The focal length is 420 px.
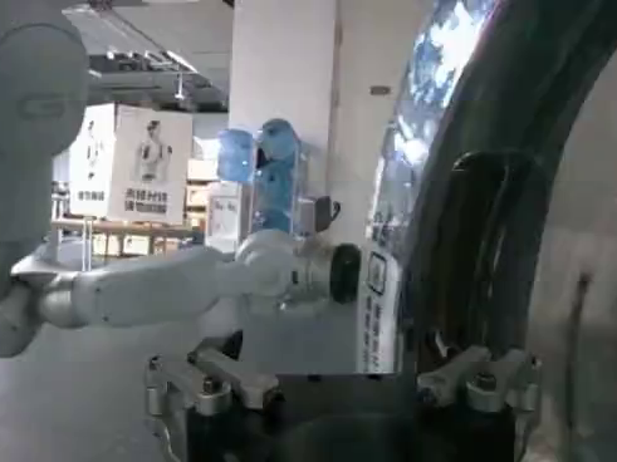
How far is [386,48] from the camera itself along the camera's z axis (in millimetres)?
3440

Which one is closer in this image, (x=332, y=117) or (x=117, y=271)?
(x=117, y=271)

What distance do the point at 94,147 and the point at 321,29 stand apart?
203.6cm

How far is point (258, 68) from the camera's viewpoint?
11.857ft

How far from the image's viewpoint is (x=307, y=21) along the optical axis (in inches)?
138.70

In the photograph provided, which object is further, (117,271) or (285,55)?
(285,55)

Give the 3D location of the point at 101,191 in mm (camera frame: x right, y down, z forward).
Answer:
(-1518, -288, 3076)

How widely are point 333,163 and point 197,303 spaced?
3144 millimetres

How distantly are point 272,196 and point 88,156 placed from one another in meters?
1.41

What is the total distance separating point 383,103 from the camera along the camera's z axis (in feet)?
11.37

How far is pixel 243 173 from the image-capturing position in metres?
3.31

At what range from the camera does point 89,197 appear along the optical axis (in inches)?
123.75

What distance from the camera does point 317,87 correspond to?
138.58 inches

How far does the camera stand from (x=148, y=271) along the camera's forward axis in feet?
1.62

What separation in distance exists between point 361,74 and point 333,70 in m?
0.23

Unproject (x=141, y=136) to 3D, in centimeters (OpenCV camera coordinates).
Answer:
(-125.2, -70.8, 315.1)

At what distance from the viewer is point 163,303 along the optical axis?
1.635 feet

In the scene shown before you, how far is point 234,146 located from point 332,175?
852mm

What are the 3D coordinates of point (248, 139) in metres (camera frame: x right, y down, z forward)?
(-0.474, -0.715, 3.308)

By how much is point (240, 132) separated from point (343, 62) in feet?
3.49
